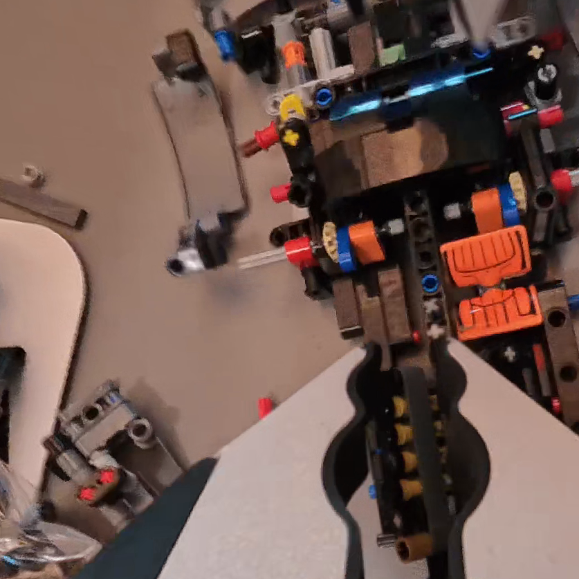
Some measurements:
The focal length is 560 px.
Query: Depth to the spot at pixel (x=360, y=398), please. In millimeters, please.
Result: It's 110 mm away.
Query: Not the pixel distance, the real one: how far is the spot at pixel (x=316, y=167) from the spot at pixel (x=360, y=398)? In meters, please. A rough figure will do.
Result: They're about 0.09 m apart.
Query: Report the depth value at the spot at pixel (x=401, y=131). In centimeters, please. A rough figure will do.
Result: I'd estimate 17 cm.
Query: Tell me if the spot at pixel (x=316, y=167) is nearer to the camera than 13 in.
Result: yes
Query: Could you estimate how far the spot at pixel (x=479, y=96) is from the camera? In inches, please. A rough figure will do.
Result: I'd say 6 in.
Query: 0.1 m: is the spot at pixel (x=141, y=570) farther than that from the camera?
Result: no
